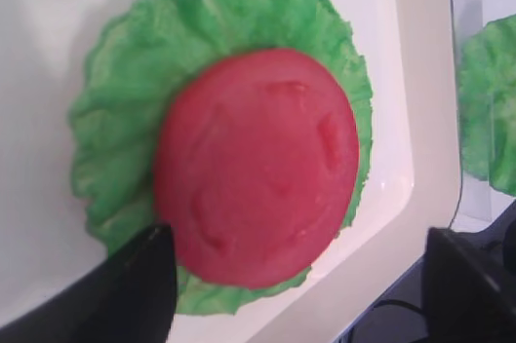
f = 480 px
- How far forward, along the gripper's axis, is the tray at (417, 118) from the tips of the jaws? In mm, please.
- Around 147 millimetres.
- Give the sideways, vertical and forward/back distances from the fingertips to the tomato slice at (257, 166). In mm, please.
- 13 millimetres to the left; 10 millimetres up; 27 millimetres forward.
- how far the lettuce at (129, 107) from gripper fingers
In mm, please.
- Around 58 millimetres.
